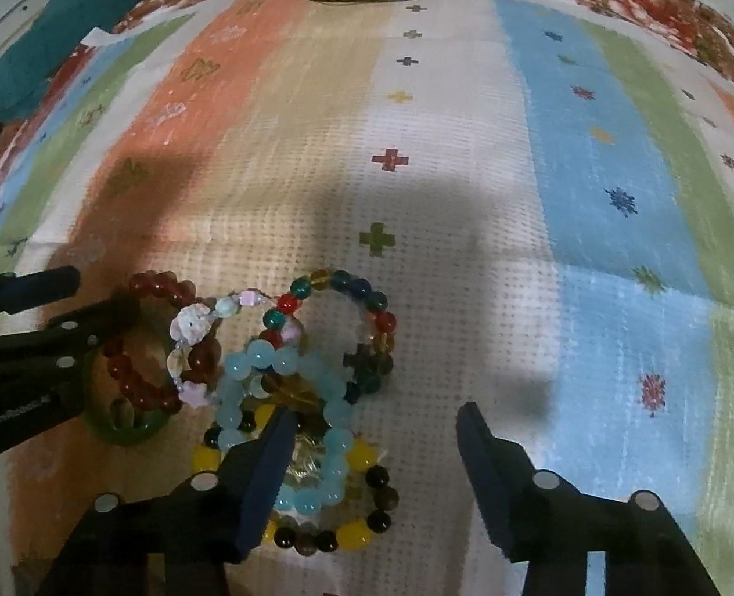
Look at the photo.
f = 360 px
- Is it the case that point 269,125 is closer to the camera than point 327,567? Answer yes or no.
- No
- Camera-to-point 583,386 range? Round it.
- Depth: 13 centimeters.
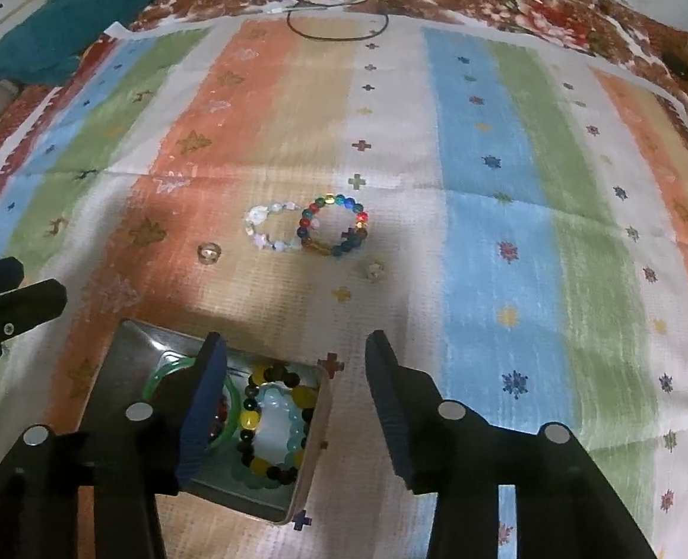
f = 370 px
- Is it the case that point 511,414 is closer to the camera than point 475,239? Answer yes or no.
- Yes
- Camera-to-point 390,44 range? Round it.
- Depth: 47 centimeters.
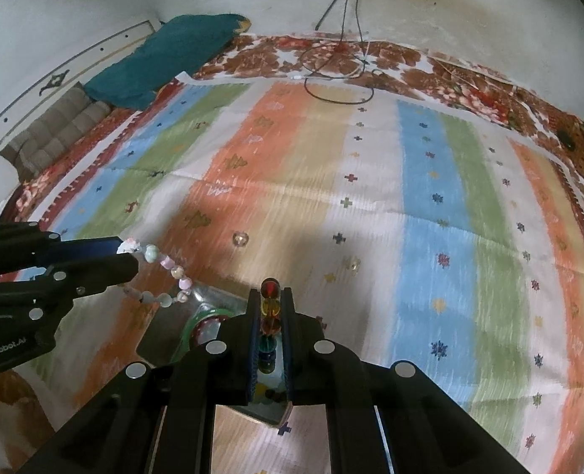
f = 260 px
- Is it the case that point 241,269 is closer to the camera than point 340,157? Answer yes or no.
- Yes
- Camera-to-point 488,258 range? Round it.
- Depth: 29 centimeters.
